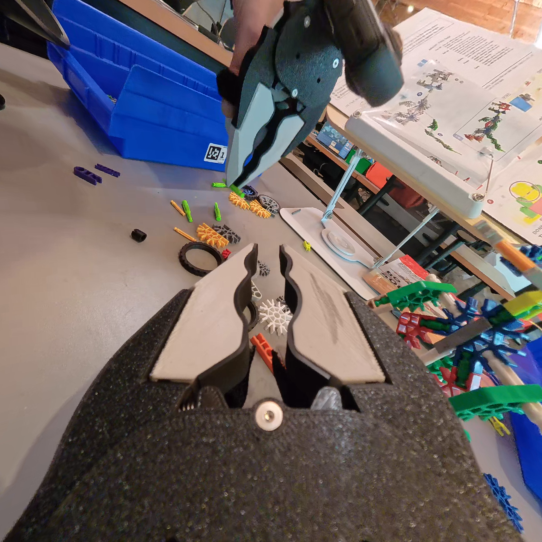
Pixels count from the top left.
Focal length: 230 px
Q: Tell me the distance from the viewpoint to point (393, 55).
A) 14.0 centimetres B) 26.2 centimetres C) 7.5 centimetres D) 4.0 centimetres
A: A
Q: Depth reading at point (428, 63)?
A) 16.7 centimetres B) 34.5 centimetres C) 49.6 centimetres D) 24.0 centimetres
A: B
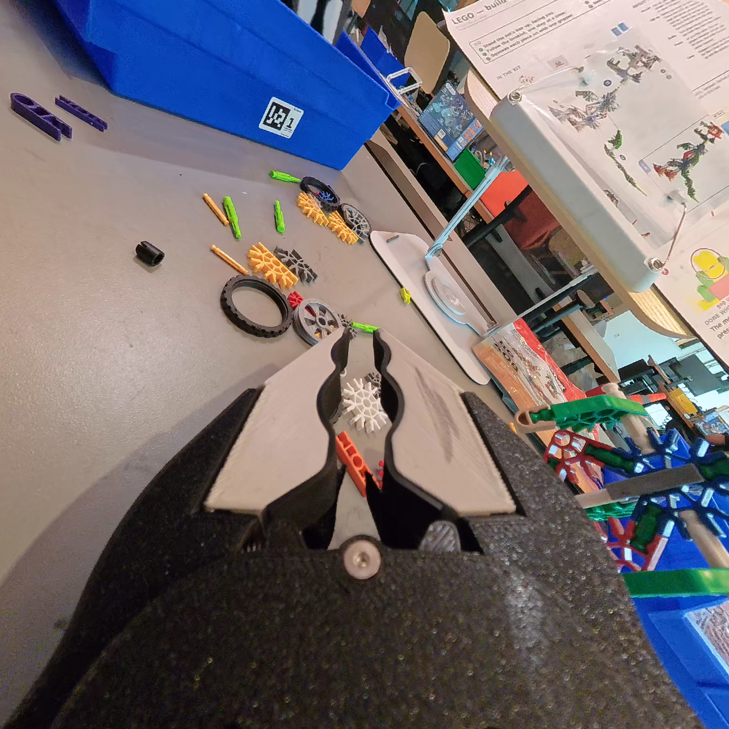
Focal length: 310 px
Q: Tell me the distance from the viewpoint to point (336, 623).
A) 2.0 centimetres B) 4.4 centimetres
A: B
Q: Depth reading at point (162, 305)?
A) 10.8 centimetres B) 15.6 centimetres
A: B
